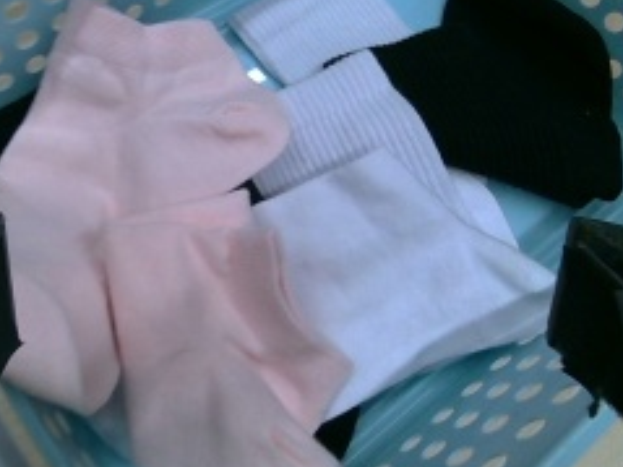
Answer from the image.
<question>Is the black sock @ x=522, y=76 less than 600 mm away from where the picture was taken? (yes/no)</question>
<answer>Yes.</answer>
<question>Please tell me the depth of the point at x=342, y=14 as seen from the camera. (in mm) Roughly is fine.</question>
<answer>The depth is 262 mm.</answer>
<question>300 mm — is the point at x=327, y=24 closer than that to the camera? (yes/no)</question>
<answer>Yes.</answer>
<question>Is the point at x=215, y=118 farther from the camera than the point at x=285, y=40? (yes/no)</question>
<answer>No.</answer>
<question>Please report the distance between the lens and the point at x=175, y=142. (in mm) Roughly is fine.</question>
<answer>It's 206 mm away.</answer>
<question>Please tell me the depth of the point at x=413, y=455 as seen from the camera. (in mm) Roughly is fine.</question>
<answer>195 mm.</answer>
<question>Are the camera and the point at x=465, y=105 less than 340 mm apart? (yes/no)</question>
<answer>Yes.</answer>
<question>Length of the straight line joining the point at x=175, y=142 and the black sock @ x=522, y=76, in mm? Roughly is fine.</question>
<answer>Around 156 mm.</answer>
